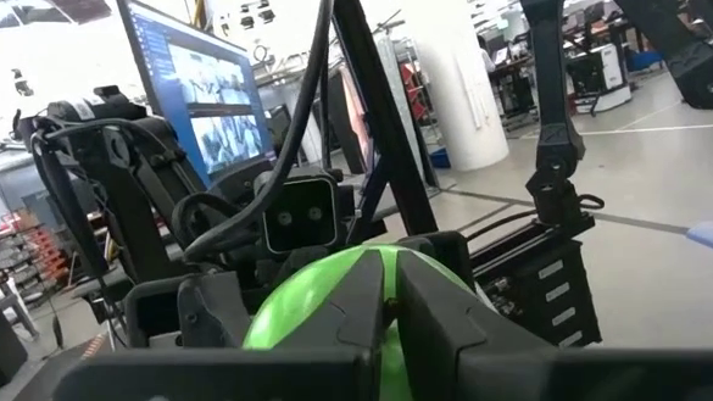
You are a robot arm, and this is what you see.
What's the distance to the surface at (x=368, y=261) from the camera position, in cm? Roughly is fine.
10 centimetres.

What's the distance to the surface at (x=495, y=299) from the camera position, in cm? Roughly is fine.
59 centimetres.

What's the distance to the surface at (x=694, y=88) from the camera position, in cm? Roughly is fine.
45 centimetres.

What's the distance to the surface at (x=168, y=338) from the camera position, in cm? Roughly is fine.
19 centimetres.

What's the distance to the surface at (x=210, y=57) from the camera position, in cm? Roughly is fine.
102 centimetres.

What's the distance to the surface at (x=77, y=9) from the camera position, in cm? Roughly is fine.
319 centimetres.

